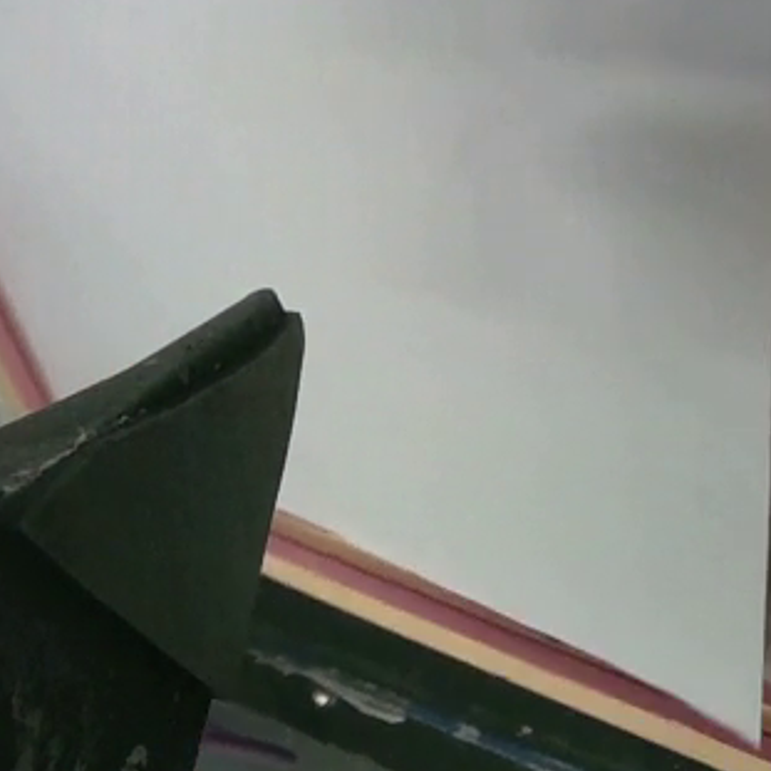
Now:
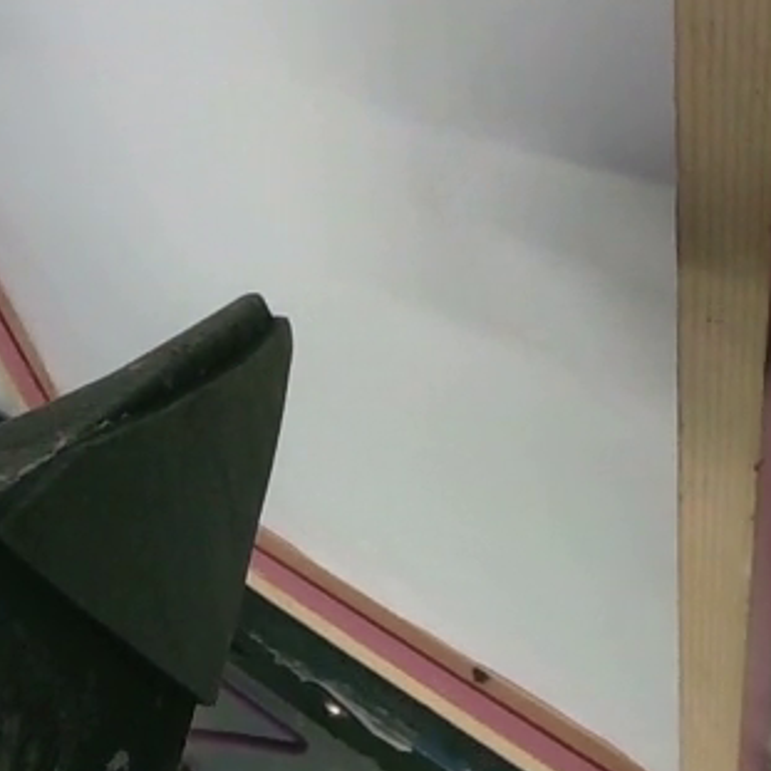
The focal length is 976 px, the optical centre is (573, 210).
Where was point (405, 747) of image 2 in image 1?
[397, 718]
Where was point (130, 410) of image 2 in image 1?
on the gripper
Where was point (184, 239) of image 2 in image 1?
[140, 158]
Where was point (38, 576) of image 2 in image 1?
on the gripper
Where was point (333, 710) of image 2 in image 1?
[320, 700]
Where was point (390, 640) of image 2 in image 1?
[371, 571]
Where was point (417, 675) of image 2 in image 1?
[402, 599]
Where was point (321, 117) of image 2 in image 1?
out of view
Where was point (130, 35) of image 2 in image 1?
out of view
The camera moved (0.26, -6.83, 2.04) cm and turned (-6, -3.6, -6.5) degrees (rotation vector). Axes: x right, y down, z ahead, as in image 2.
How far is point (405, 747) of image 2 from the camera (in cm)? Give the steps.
Match in image 1: (397, 718)
Lens distortion: small
With the camera's turn undone = (397, 718) rotated by (6, 3.6, 6.5) degrees = (419, 572)
Disparity in y = 572 − 747 = -175 px
Pixels from centre = 572 − 210 = 362 px
Depth = (focal length × move down − pixels from centre × move ahead) / disparity = (976 × (-6.83) − 362 × 2.04) / (-175) = (-6666.08 − 738.48) / (-175) = -7404.56 / (-175) = 42.3 cm
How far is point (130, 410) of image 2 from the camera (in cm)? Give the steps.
Match in image 1: it moves with the camera, so can't triangulate
Estimated depth ≈ 10.5 cm
